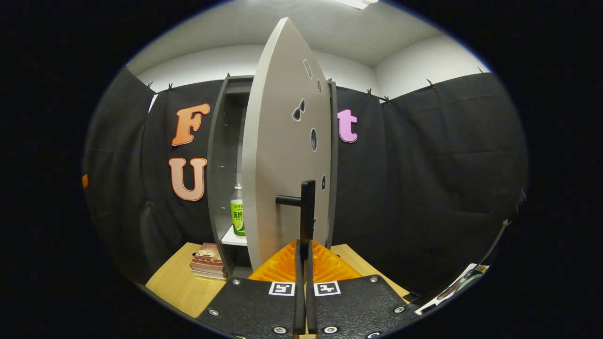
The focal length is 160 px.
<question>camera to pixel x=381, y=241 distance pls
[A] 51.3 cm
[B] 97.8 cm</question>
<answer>B</answer>
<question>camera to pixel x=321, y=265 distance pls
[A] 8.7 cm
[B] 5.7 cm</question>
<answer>A</answer>
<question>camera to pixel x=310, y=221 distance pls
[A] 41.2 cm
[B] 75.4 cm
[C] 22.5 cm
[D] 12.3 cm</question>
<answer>D</answer>
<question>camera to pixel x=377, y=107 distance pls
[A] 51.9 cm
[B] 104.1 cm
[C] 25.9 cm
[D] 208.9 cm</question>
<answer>B</answer>
